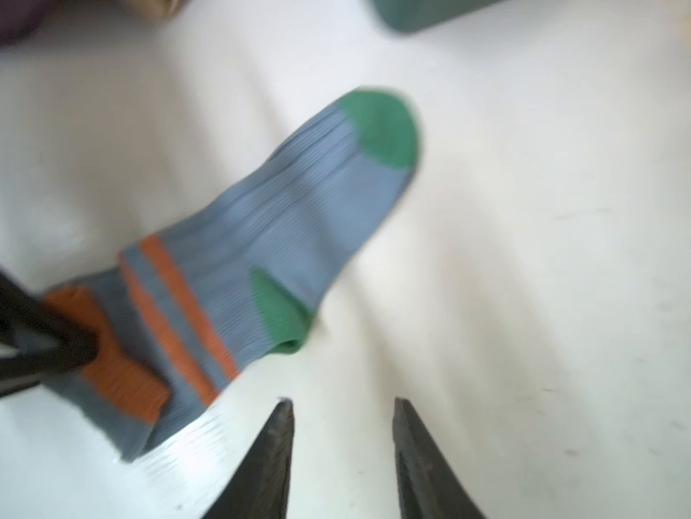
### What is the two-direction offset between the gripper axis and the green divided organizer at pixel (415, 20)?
right: 5.9 cm; up: 13.7 cm

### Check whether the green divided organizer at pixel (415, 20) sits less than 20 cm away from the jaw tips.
no

